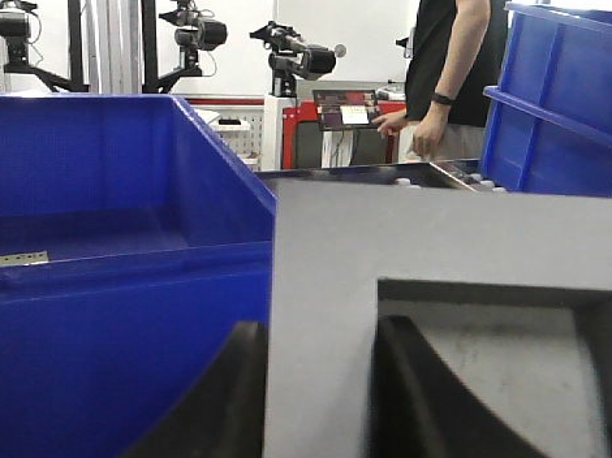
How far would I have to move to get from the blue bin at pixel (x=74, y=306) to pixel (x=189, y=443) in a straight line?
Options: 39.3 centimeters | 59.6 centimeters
39.3 centimeters
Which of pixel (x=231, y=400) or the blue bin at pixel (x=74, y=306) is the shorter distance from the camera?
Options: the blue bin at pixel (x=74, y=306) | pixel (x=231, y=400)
pixel (x=231, y=400)
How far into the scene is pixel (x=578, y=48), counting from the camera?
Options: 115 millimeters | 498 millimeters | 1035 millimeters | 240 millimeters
1035 millimeters
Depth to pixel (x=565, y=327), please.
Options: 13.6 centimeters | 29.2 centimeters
13.6 centimeters
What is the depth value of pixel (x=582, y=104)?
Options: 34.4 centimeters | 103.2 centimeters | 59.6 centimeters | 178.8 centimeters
103.2 centimeters
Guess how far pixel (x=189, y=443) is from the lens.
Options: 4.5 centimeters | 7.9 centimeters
7.9 centimeters
